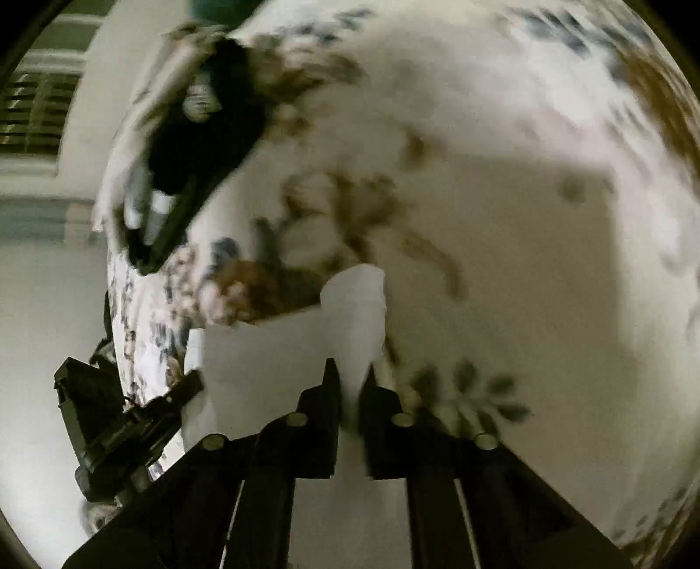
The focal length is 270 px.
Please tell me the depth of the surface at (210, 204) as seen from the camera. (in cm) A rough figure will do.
23 centimeters

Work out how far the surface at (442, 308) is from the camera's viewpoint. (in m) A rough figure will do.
0.11 meters

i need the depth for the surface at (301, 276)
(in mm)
164 millimeters

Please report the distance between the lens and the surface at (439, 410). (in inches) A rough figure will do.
4 inches

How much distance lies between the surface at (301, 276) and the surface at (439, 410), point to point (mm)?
110 millimeters

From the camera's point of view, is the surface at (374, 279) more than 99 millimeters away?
yes

